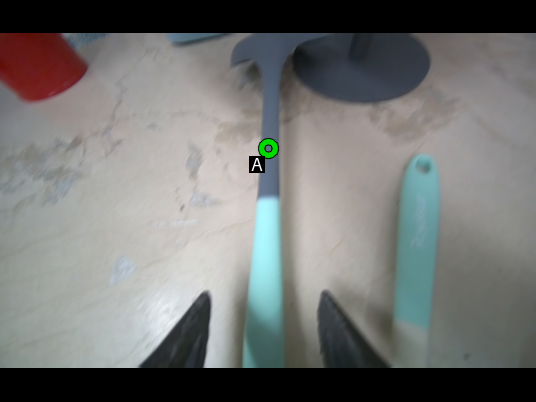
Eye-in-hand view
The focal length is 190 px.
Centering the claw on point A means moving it 1 millimeter right and 59 millimeters up.
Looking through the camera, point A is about 130 millimeters away.
